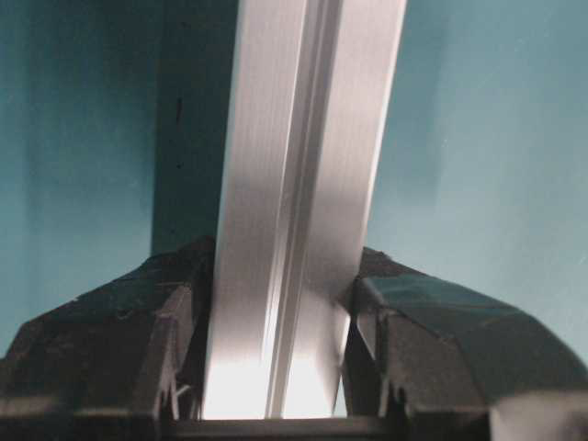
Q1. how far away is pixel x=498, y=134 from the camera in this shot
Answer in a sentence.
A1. I'd say 16.8 centimetres.

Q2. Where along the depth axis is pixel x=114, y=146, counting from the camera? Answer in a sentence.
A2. It's 16.7 centimetres away.

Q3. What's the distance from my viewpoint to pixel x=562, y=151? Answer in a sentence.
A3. I'd estimate 17.1 centimetres.

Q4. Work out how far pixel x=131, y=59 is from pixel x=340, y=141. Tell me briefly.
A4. Roughly 7.6 centimetres.

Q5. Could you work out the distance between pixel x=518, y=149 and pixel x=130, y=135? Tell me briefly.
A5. 11.2 centimetres or so.

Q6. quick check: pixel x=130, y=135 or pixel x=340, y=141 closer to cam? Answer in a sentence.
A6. I'd say pixel x=340, y=141.

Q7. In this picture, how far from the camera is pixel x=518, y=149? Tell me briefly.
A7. Looks like 17.0 centimetres.

